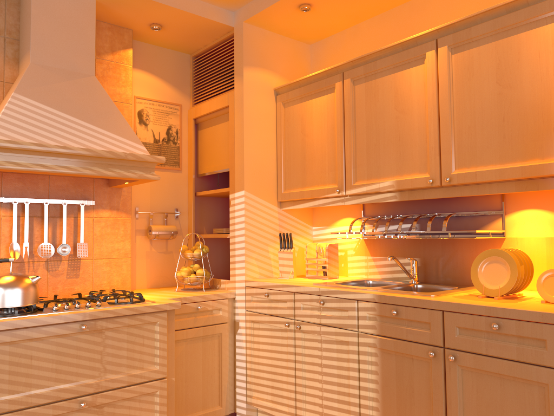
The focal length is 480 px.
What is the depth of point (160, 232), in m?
3.27
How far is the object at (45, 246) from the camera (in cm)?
272.4
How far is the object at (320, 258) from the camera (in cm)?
306.8
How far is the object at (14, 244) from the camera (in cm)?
261.7
